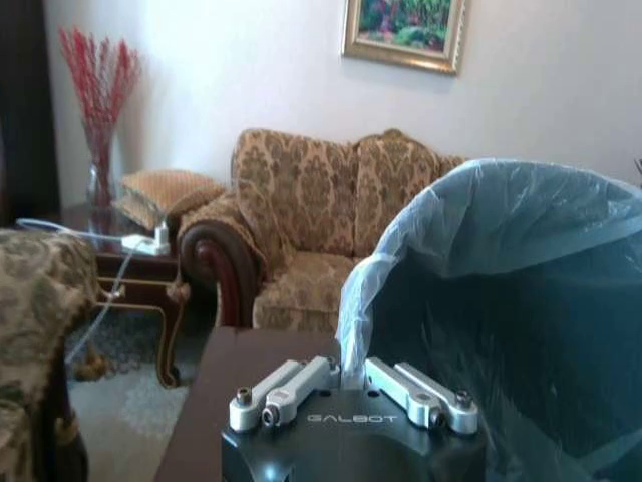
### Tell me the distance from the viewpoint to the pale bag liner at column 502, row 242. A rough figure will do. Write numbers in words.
Twenty-nine centimetres.

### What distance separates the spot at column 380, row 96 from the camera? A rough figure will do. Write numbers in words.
Two hundred twenty-eight centimetres.

